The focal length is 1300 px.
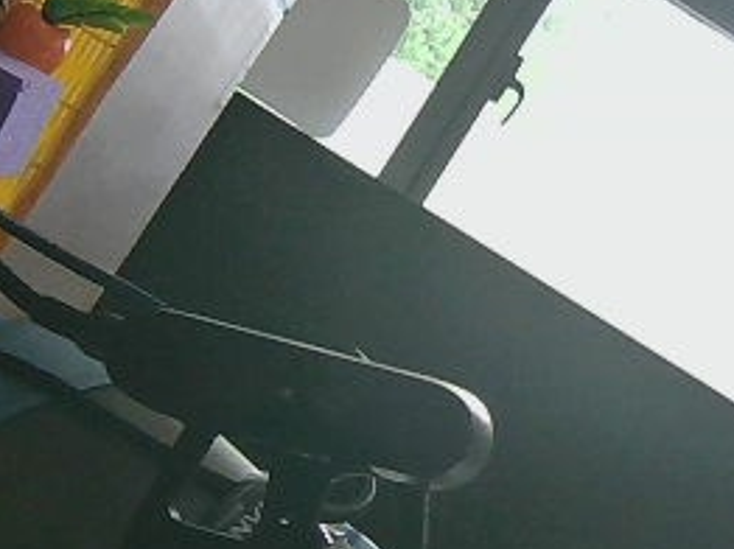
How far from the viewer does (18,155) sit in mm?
793

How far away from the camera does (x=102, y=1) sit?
824 mm

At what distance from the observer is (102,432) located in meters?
0.386

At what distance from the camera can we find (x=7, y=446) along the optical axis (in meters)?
0.389

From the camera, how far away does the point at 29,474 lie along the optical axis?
0.385 meters

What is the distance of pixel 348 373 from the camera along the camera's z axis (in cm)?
31.1
